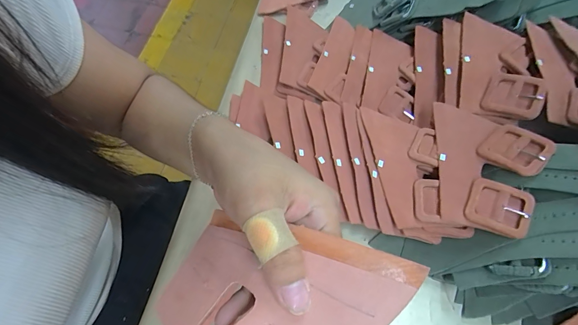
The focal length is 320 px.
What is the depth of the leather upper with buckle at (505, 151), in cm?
31.9
